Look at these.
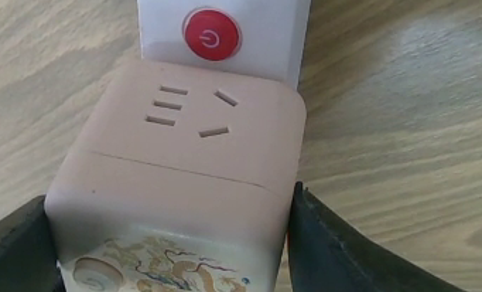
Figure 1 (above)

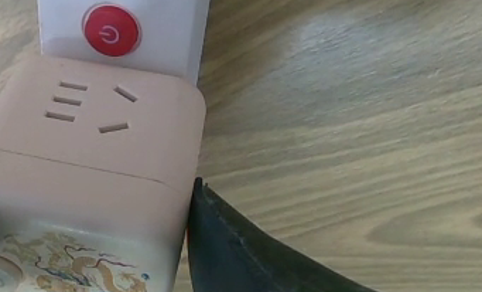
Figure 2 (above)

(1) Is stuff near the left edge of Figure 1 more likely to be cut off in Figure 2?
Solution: yes
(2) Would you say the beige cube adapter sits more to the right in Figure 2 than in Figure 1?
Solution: no
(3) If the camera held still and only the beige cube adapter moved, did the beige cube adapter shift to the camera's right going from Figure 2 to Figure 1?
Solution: yes
